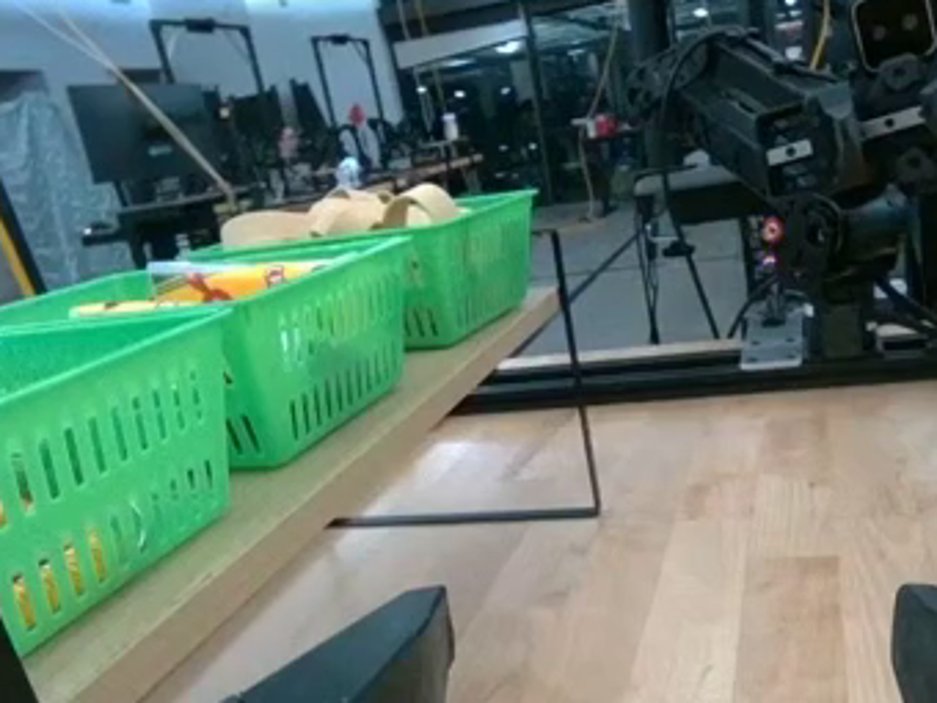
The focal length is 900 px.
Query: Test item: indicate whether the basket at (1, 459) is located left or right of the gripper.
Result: Left
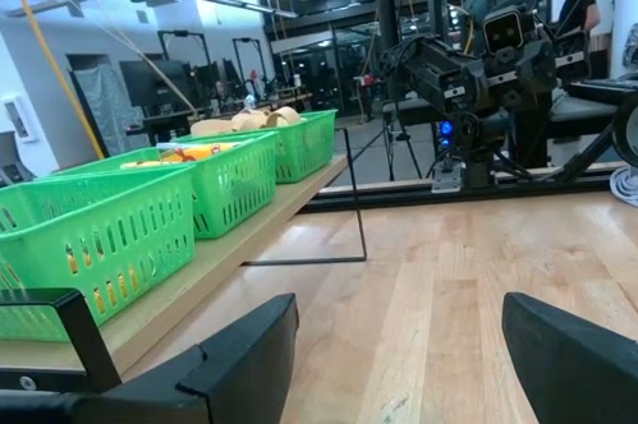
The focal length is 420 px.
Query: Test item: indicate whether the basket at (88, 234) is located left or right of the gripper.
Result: Left
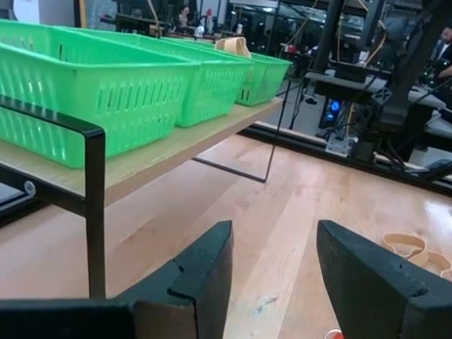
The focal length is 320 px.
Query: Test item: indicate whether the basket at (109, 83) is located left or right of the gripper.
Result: Left
